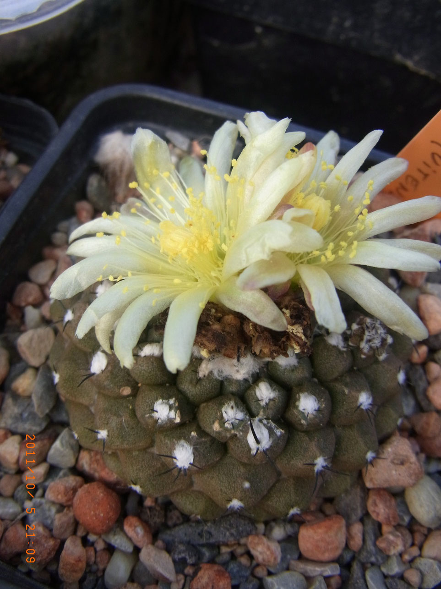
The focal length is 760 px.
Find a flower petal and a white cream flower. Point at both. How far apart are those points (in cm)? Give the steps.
Flower petal: at (377, 299), depth ≈ 10.0 cm
White cream flower: at (194, 237), depth ≈ 10.5 cm
Gap across the image ≈ 2.6 cm
Depth gap = 10.5 − 10.0 = 0.5 cm
Distance = √(gap across the image² + depth gap²) = √(2.6² + 0.5²) = 2.6 cm
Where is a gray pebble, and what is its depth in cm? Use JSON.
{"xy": [209, 531], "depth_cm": 11.8}
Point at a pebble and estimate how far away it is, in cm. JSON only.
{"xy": [393, 465], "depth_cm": 12.2}
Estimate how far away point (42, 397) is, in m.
0.129
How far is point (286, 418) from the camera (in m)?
0.111
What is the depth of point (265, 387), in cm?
10.9
